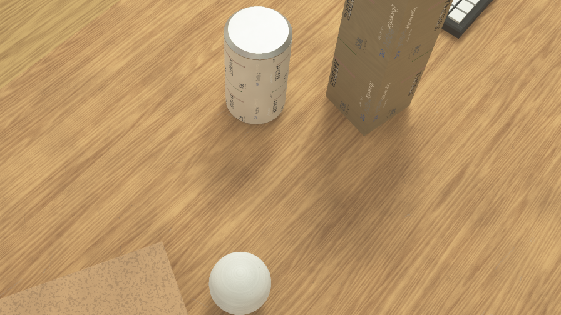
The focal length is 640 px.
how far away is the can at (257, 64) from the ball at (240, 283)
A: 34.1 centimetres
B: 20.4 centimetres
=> B
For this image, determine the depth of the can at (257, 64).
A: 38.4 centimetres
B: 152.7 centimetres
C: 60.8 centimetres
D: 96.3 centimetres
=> C
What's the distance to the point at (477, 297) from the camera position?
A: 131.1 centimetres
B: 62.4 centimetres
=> B
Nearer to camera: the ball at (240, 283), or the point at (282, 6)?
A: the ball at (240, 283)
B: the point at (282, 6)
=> A
